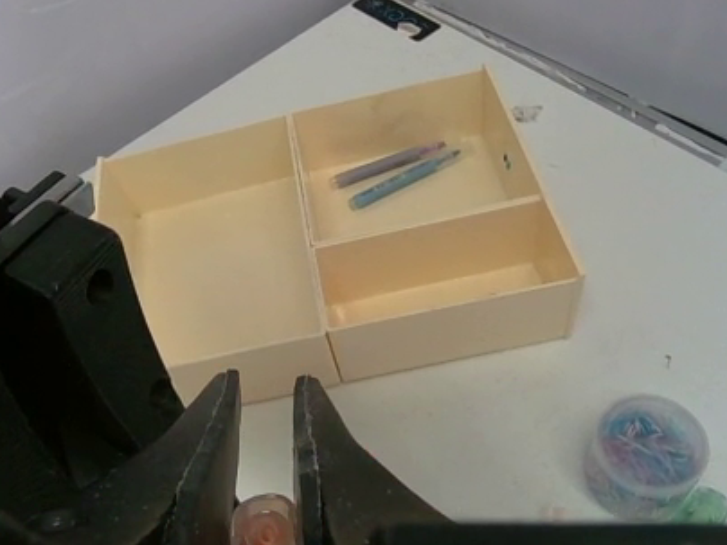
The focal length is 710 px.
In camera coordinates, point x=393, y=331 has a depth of 43.9cm.
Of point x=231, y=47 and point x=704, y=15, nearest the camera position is point x=704, y=15.
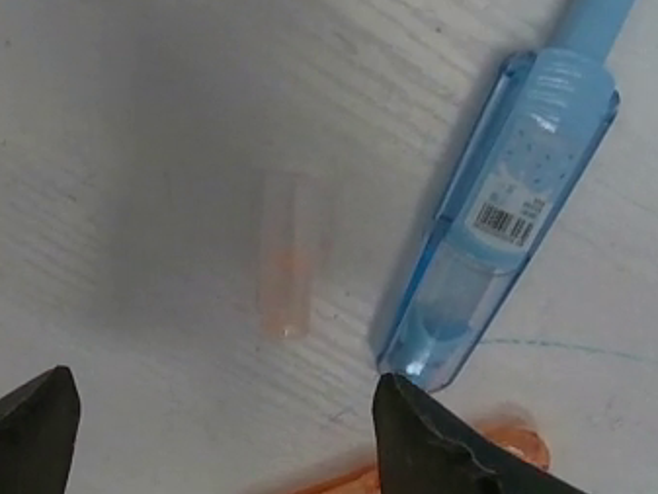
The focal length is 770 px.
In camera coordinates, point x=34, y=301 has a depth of 18.3cm.
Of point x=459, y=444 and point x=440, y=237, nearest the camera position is point x=459, y=444.
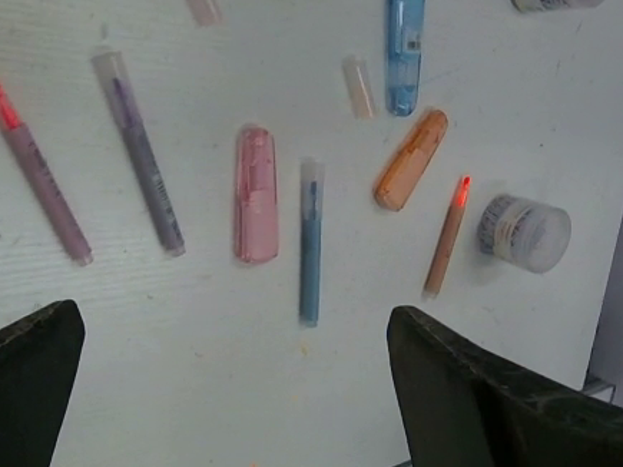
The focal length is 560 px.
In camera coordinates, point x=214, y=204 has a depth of 34.5cm.
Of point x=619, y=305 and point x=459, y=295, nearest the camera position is point x=459, y=295.
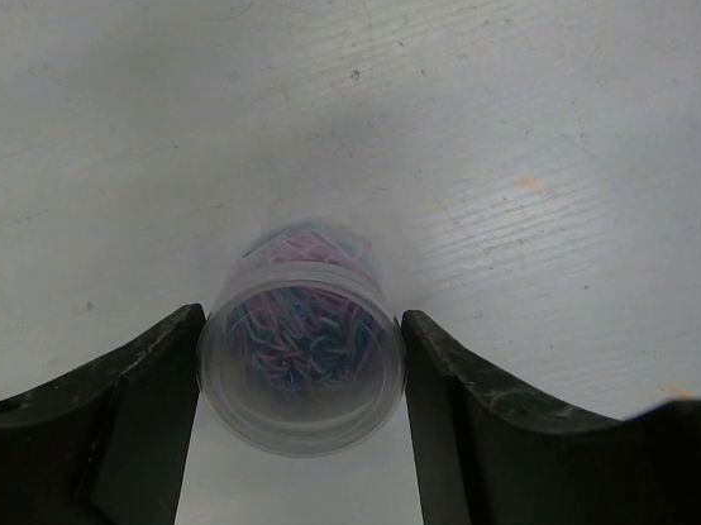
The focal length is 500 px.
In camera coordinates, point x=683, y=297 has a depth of 18.3cm.
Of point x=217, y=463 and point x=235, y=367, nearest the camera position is point x=235, y=367.
